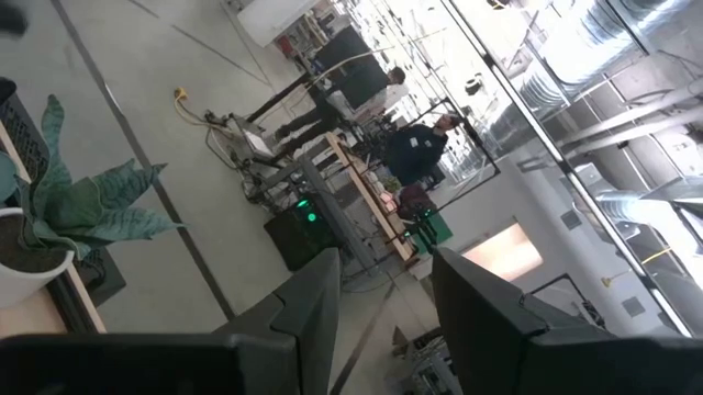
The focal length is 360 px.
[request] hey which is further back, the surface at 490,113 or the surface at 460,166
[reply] the surface at 490,113
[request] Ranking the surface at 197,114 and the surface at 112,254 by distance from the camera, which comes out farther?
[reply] the surface at 197,114
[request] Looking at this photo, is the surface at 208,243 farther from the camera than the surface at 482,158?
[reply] nope
